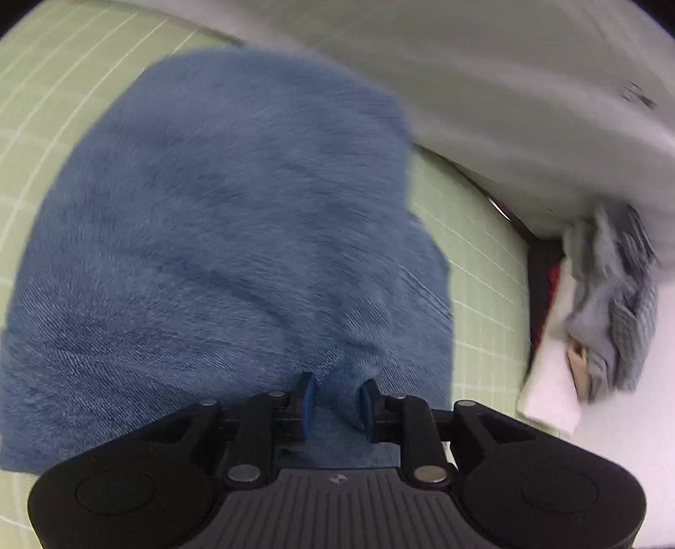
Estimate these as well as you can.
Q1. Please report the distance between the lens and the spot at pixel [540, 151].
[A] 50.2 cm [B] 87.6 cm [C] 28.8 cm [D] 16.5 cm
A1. C

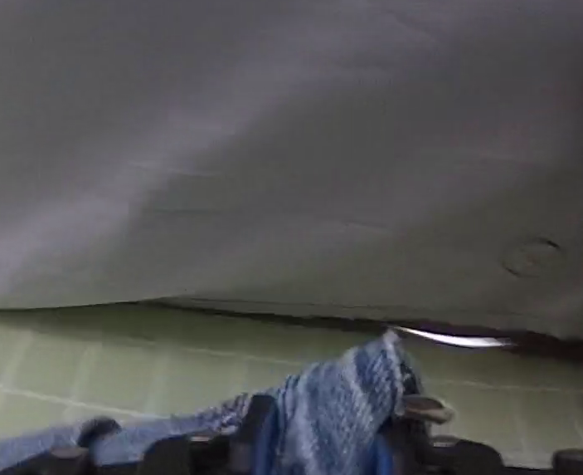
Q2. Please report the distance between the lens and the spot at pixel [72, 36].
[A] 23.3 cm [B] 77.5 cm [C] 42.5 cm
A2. A

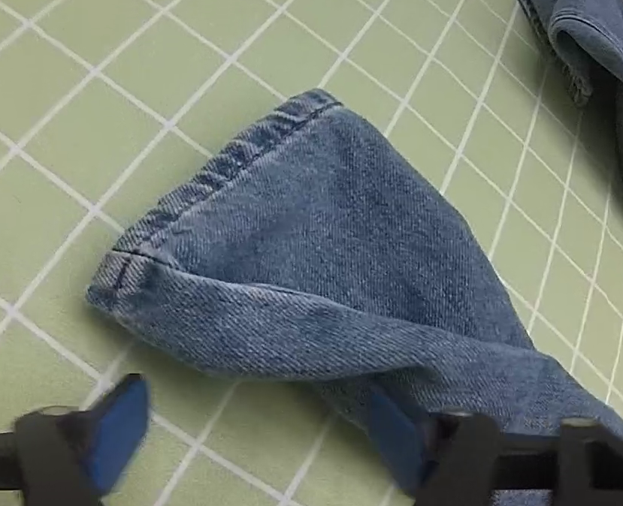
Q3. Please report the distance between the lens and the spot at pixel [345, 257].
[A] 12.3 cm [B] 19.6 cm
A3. B

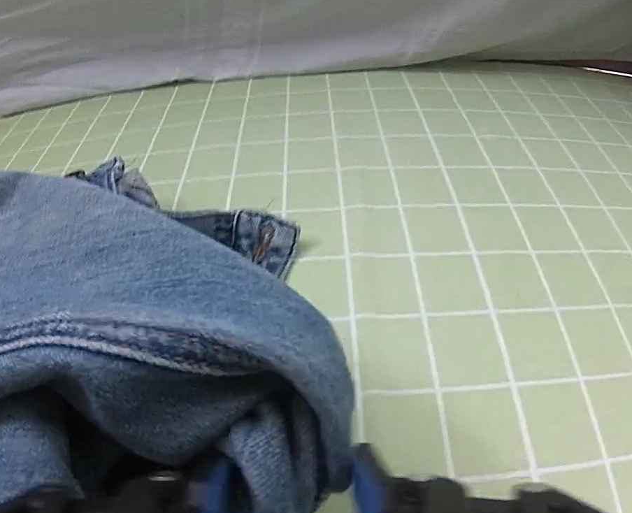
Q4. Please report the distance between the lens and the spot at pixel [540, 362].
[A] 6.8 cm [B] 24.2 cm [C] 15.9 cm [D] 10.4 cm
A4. B

